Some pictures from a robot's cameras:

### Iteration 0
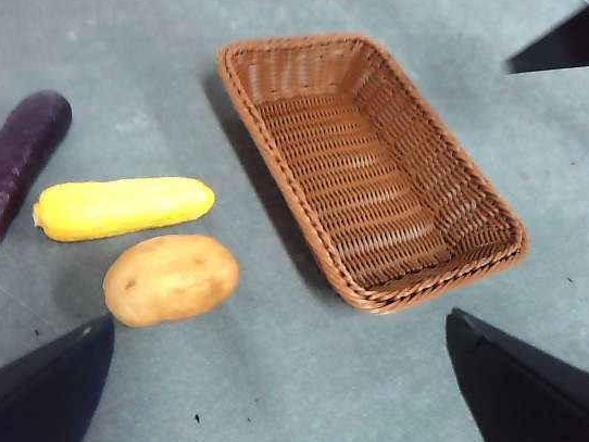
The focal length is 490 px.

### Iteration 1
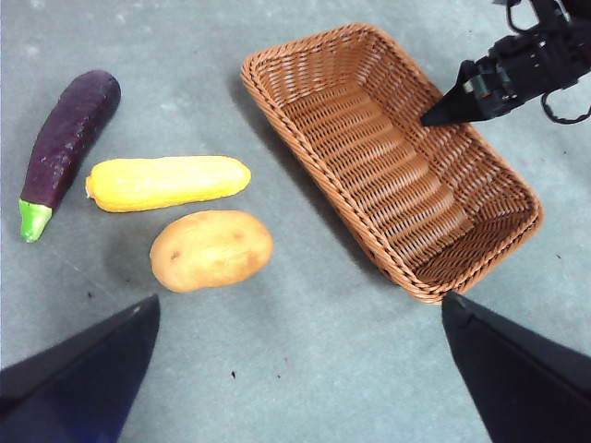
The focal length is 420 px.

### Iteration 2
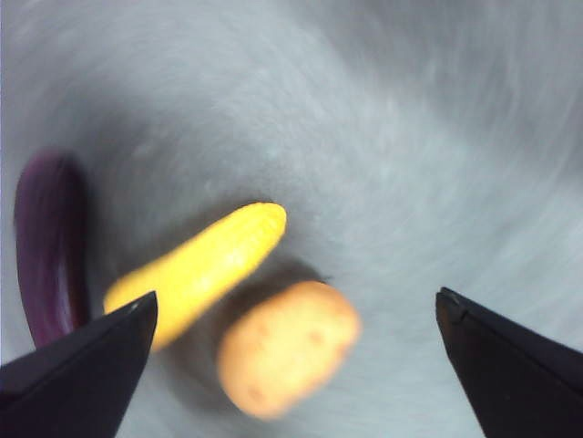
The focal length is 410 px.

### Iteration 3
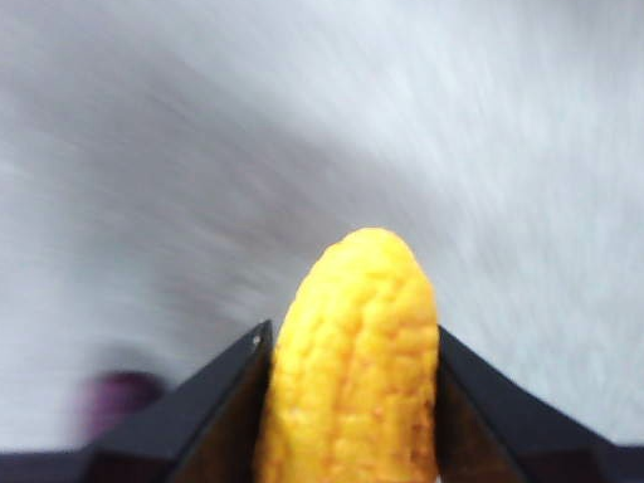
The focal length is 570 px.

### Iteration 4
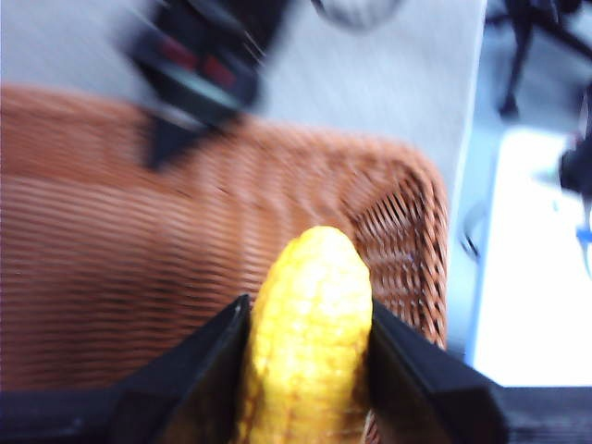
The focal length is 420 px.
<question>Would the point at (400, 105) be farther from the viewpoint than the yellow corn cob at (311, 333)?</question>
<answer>yep</answer>
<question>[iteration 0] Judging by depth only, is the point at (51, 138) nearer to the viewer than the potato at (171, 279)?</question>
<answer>nope</answer>
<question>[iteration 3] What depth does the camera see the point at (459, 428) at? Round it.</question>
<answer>approximately 10 centimetres</answer>
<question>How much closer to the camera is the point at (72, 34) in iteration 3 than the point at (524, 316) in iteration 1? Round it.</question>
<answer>16 centimetres</answer>
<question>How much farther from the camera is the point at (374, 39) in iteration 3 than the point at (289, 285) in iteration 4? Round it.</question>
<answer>13 centimetres</answer>
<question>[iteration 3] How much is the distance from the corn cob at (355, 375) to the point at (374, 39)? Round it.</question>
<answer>approximately 17 centimetres</answer>
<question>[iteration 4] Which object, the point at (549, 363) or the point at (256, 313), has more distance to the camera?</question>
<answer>the point at (549, 363)</answer>
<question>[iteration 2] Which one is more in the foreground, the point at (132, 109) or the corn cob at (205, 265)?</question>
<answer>the corn cob at (205, 265)</answer>
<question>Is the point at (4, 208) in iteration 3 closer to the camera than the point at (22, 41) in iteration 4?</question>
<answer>yep</answer>
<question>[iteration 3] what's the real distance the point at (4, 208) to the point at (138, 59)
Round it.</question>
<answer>approximately 9 centimetres</answer>
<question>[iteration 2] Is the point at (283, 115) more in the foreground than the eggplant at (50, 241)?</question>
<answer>nope</answer>
